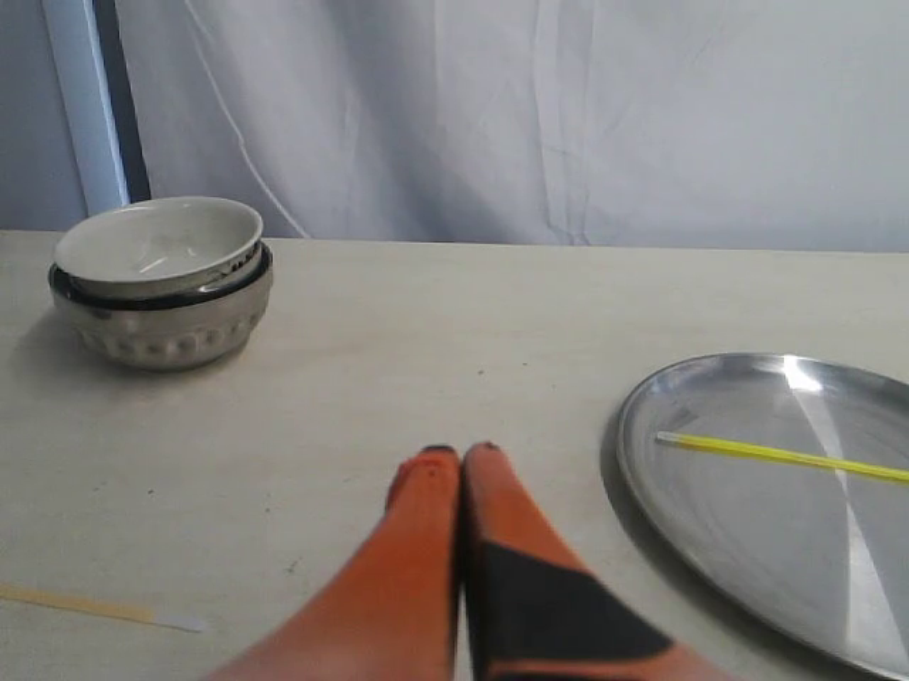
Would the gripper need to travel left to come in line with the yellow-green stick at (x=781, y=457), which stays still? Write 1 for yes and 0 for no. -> 0
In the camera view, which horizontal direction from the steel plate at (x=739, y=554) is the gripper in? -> Left.
